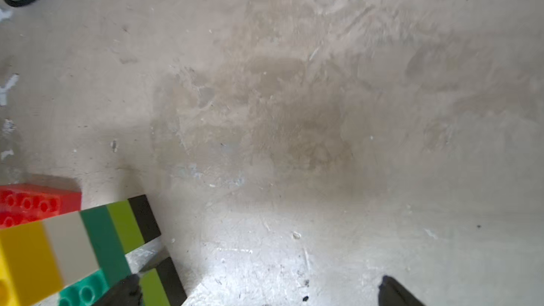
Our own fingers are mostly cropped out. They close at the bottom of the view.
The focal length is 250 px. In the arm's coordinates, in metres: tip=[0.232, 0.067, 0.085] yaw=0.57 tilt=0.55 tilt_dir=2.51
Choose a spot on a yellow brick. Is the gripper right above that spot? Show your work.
Yellow brick: pixel (2, 274)
Where the gripper would land: (280, 234)
Error right in the picture ≈ -0.097 m
Error up in the picture ≈ 0.004 m
Picture right, in the arm's axes = (cos(yaw), sin(yaw)) = (cos(0.57), sin(0.57)) = (0.842, 0.540)
Picture up, in the arm's axes = (-sin(yaw), cos(yaw)) = (-0.540, 0.842)
Move = error right × picture right + error up × picture up = -0.097 × (0.842, 0.540) + 0.004 × (-0.540, 0.842) = (-0.084, -0.049) m
Goal = tip + move = (0.232, 0.067) + (-0.084, -0.049) = (0.148, 0.018) m
Length of the move = √((-0.084)² + (-0.049)²) = 0.097 m
Lined up (within 0.02 m)? 0.097 ≥ 0.02, so no
